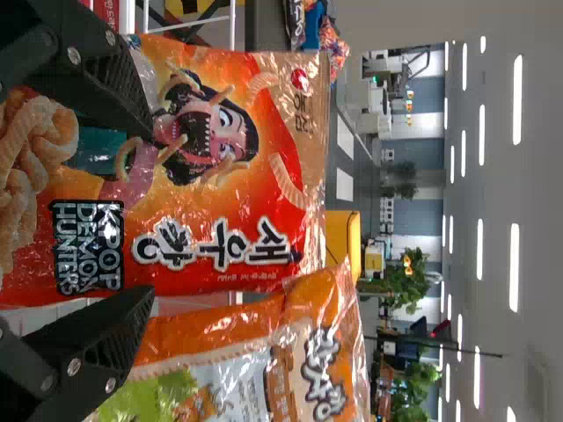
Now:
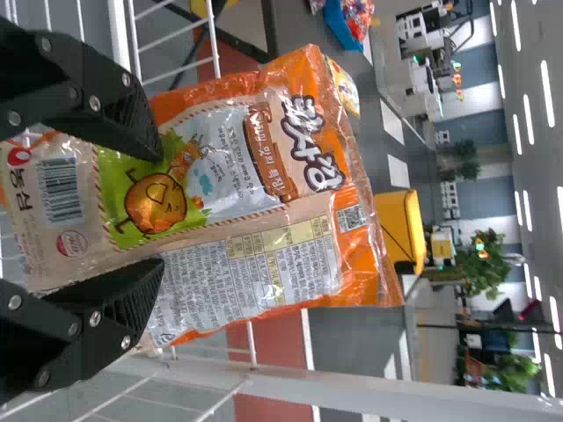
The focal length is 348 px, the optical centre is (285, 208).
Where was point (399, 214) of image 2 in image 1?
[341, 234]
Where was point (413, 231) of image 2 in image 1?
[351, 250]
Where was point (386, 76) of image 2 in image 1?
[346, 94]
